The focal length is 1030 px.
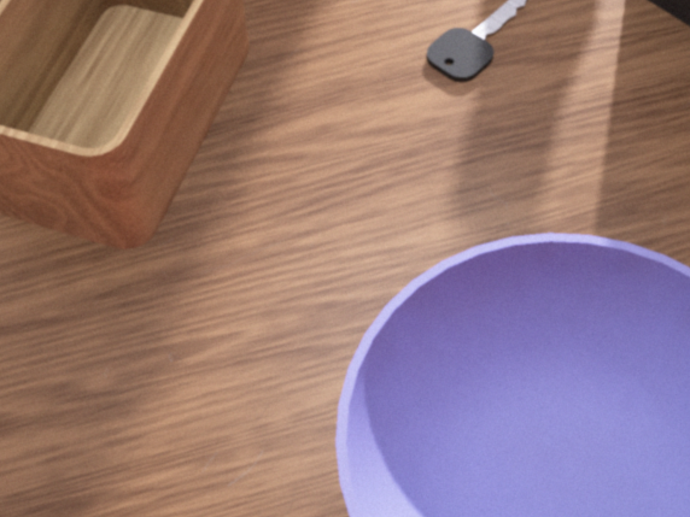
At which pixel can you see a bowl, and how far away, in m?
(568, 430), 0.339 m

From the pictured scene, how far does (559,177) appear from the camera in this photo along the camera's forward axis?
15.58 inches

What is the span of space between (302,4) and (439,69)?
0.071 meters

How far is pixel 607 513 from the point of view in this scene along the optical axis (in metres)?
0.324

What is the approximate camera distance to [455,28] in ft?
1.419

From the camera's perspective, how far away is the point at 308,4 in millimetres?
447

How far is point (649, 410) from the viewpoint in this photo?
0.340 metres

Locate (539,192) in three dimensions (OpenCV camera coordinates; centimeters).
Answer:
(7.3, -2.5, 39.2)

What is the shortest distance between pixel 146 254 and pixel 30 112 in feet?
0.267

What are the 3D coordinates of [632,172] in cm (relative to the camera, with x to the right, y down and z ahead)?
(10.9, -3.3, 39.6)

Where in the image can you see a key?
(471,45)

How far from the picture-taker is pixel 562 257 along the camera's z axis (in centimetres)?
33.6

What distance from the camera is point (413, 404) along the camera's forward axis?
1.090ft

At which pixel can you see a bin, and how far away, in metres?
[97, 68], 0.427 metres

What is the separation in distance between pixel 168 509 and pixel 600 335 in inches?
5.98

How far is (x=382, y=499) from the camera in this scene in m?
0.308
